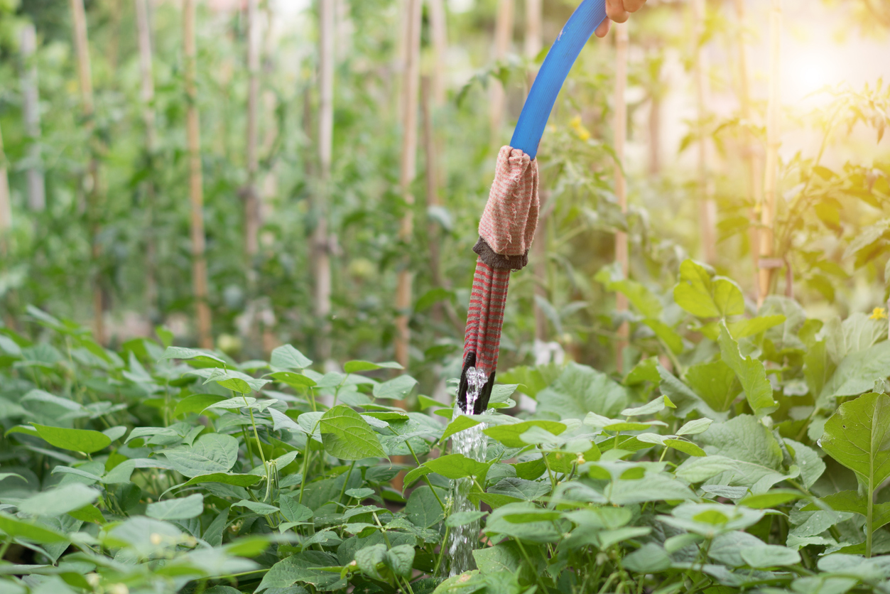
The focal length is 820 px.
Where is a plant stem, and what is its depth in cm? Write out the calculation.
Position in the image: (869, 519)
Edge pixels: (867, 558), (871, 477)
Span in pixels = sqrt((871 - 867)^2 + (558 - 477)^2) = 81 px
True span ≈ 10.2 cm
Depth = focal length * true span / span in pixels = 820 * 10.2 / 81 = 103.3 cm
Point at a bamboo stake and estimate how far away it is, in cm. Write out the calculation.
Position in the image: (621, 178)
Edge pixels: (619, 23), (621, 371)
Span in pixels = sqrt((621 - 619)^2 + (371 - 23)^2) = 348 px
True span ≈ 71.9 cm
Depth = focal length * true span / span in pixels = 820 * 71.9 / 348 = 169.4 cm
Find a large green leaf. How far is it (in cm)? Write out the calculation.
Position in the image: (743, 454)
Edge pixels: (697, 438), (798, 473)
Span in pixels = sqrt((798 - 697)^2 + (473 - 438)^2) = 107 px
True span ≈ 14.9 cm
Depth = focal length * true span / span in pixels = 820 * 14.9 / 107 = 114.2 cm
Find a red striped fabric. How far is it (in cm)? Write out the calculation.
Position in the image: (486, 315)
Edge pixels: (481, 369), (491, 267)
Span in pixels = sqrt((491 - 481)^2 + (369 - 267)^2) = 102 px
True span ≈ 13.2 cm
Depth = focal length * true span / span in pixels = 820 * 13.2 / 102 = 106.1 cm
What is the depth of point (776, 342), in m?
1.461
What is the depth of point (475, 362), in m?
1.060
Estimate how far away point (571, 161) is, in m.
1.640
